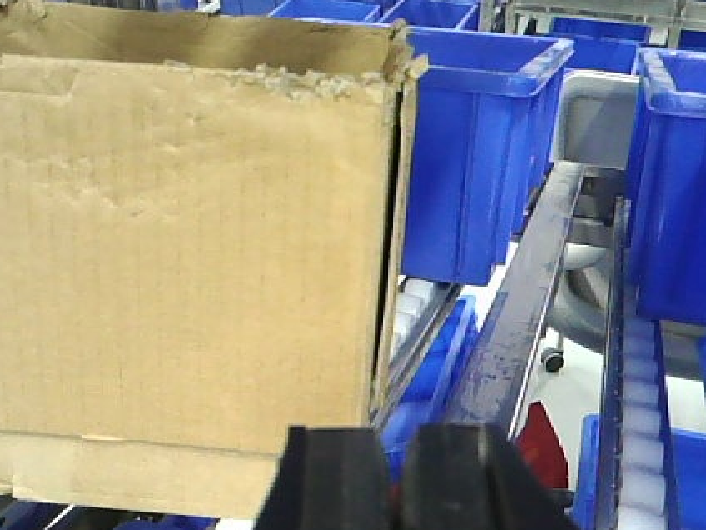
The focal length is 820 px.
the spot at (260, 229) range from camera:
0.319 m
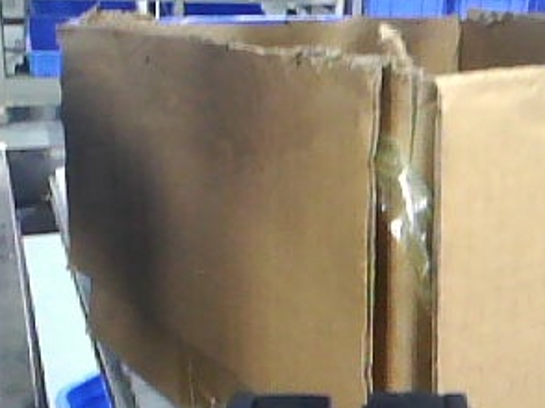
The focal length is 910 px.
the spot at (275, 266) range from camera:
0.357 m
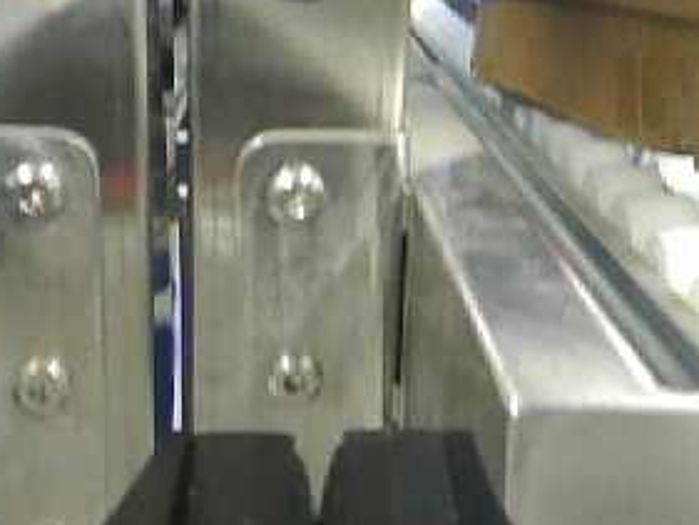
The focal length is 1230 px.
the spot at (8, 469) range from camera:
0.280 m
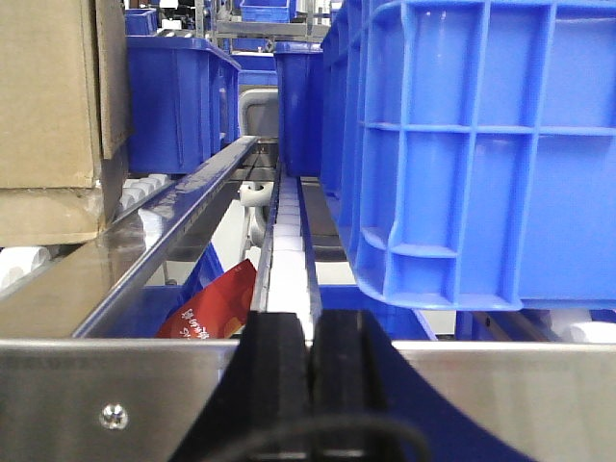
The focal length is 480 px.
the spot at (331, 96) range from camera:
0.473 m
